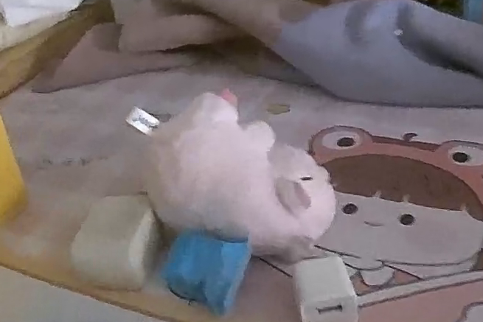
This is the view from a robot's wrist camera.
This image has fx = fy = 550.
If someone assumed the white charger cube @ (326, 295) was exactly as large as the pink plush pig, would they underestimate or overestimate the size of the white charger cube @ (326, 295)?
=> overestimate
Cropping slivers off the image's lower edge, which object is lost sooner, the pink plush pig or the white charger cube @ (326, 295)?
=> the white charger cube
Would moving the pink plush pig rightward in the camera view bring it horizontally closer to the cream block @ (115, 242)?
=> no
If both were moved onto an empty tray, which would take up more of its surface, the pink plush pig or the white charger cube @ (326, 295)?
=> the pink plush pig
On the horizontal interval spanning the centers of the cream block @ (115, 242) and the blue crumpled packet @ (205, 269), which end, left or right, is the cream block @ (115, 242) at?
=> left
